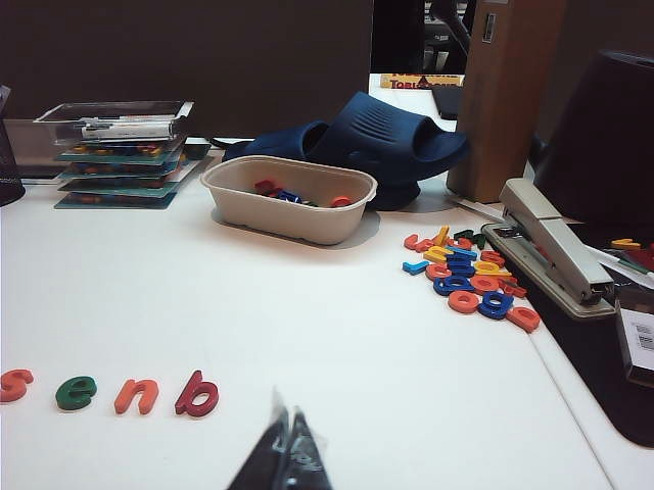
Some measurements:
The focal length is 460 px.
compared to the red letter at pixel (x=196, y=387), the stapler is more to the right in this shot.
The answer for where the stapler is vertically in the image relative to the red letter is up.
